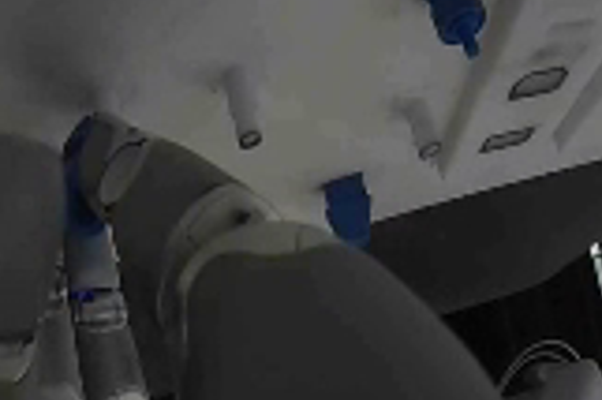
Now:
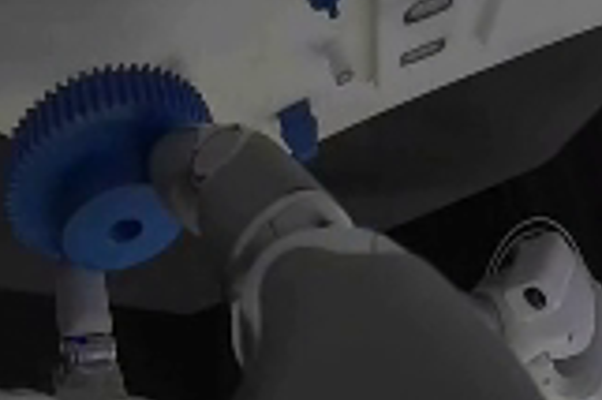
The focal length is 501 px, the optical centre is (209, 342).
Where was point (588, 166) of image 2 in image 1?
[559, 290]
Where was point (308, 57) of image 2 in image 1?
[387, 118]
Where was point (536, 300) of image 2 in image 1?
out of view
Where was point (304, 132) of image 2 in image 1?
[355, 213]
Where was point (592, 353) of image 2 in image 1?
out of view
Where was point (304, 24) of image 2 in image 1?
[399, 70]
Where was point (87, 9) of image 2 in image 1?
out of view
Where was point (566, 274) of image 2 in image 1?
out of view
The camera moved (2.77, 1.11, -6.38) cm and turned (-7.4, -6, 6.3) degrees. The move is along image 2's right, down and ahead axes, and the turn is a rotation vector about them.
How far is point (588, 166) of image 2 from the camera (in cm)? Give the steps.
Same point in image 1: (559, 290)
Lens distortion: too large to triangulate
Estimated depth ≈ 123.6 cm
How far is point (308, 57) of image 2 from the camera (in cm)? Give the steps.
Same point in image 1: (387, 118)
Lens distortion: too large to triangulate
Estimated depth ≈ 22.1 cm
